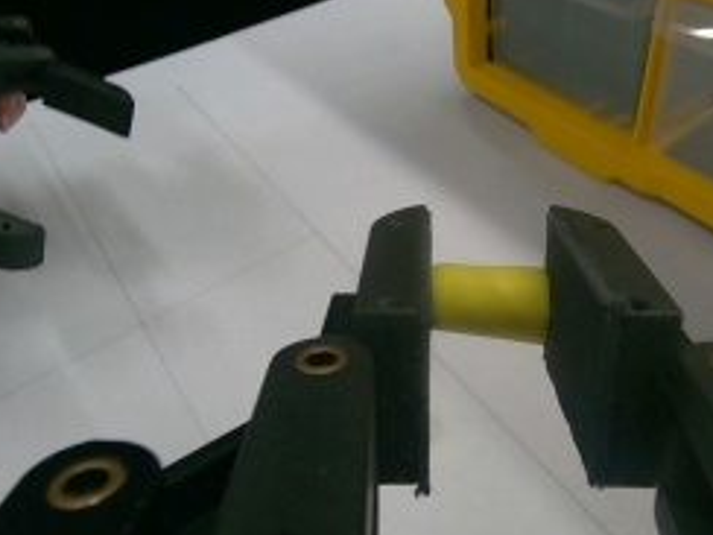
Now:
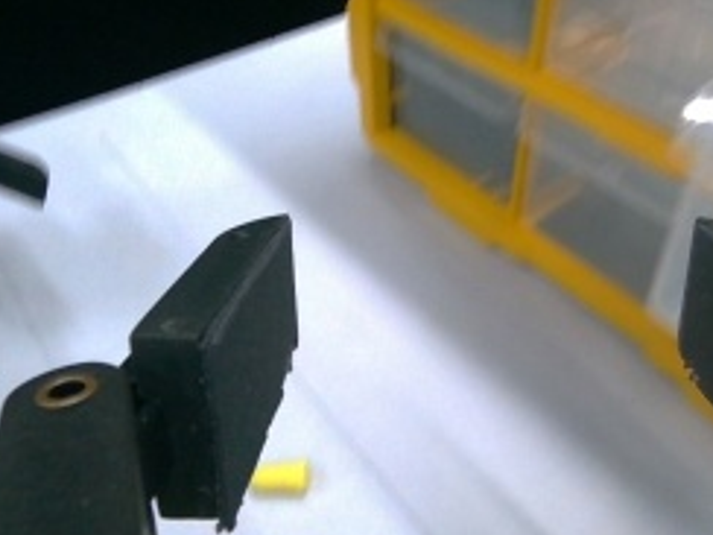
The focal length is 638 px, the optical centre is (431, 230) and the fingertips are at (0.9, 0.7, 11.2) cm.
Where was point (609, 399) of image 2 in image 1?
out of view
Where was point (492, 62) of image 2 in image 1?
out of view
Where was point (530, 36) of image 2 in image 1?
out of view
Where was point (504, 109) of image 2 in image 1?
[632, 9]
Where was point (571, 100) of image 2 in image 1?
out of view
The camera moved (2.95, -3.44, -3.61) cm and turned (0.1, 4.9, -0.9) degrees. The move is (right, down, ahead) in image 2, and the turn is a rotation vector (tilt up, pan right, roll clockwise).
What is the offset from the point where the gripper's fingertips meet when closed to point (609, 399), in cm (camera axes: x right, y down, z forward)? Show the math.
Match in image 1: out of view, so can't triangulate
Depth ≈ 31.1 cm
Right of the camera = (x − centre x) × depth ÷ focal length = (609 − 431) × 31.1 ÷ 638 = 8.7 cm
Down from the camera = (y − centre y) × depth ÷ focal length = (399 − 230) × 31.1 ÷ 638 = 8.2 cm
Offset = (right, down, depth) − fingertips = (8.7, 8.2, 31.1) − (0.9, 0.7, 11.2) = (7.8, 7.5, 19.9) cm
Between the fingers? no
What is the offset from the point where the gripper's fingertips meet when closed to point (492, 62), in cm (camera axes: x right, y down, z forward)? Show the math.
Match in image 1: out of view, so can't triangulate
Depth ≈ 31.8 cm
Right of the camera = (x − centre x) × depth ÷ focal length = (492 − 431) × 31.8 ÷ 638 = 3.0 cm
Down from the camera = (y − centre y) × depth ÷ focal length = (62 − 230) × 31.8 ÷ 638 = -8.4 cm
Offset = (right, down, depth) − fingertips = (3.0, -8.4, 31.8) − (0.9, 0.7, 11.2) = (2.1, -9.1, 20.6) cm
Between the fingers? no
